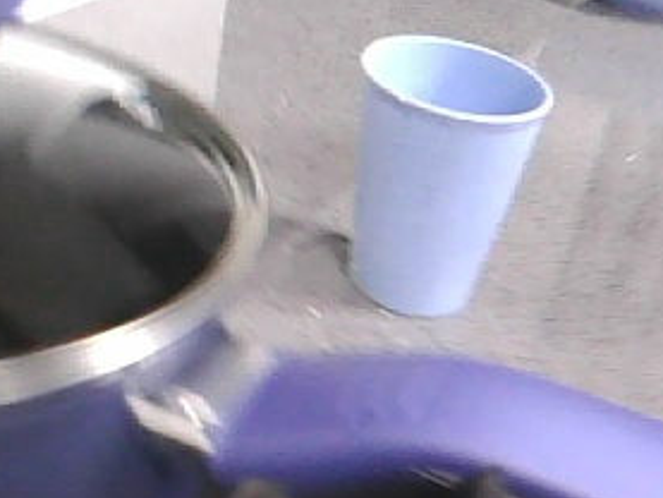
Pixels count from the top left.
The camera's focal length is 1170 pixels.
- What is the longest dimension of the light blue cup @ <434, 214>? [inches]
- 4.8 in.
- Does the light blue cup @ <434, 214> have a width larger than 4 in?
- Nope.
